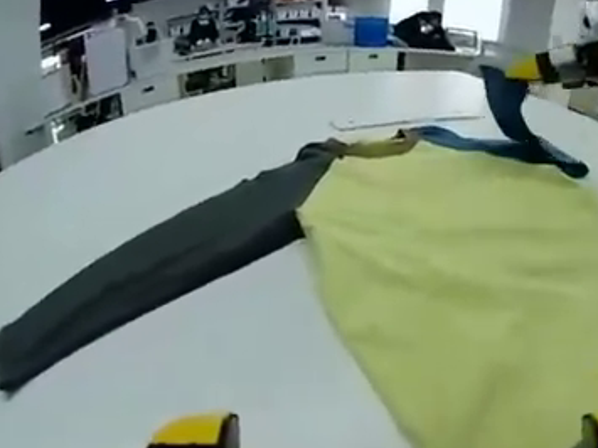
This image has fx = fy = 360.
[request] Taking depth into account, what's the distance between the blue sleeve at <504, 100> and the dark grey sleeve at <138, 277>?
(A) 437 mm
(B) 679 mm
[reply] A
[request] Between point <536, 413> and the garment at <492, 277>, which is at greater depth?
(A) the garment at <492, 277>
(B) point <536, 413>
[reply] A
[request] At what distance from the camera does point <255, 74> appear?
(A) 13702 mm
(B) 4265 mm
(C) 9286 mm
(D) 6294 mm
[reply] B
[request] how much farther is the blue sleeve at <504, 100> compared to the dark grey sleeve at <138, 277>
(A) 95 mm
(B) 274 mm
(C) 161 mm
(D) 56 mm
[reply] A
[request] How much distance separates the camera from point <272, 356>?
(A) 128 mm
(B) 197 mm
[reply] B
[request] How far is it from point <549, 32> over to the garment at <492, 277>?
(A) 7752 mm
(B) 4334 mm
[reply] B
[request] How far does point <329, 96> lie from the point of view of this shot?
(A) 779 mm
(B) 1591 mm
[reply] A
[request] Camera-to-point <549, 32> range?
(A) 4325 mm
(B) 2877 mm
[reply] B
